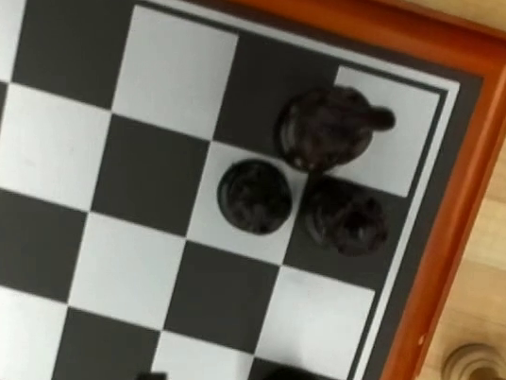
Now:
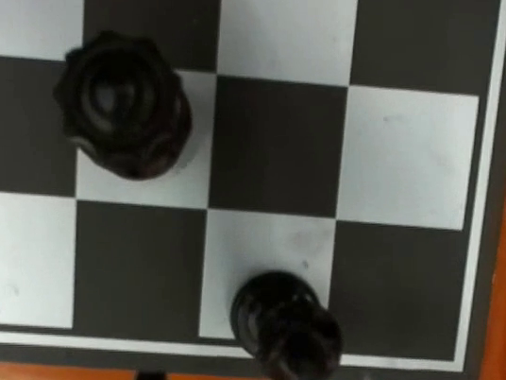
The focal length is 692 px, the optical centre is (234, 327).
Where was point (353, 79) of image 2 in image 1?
out of view
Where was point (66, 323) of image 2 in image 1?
out of view
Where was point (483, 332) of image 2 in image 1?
out of view
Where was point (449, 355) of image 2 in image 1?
out of view
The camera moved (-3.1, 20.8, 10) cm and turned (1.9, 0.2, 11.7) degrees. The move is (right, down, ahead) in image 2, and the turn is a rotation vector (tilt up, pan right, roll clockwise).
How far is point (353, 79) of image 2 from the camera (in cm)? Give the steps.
In image 1: out of view, so can't triangulate
Depth by eye ≈ 20.9 cm
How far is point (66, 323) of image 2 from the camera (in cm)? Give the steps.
In image 1: out of view, so can't triangulate
Depth by eye ≈ 21.9 cm
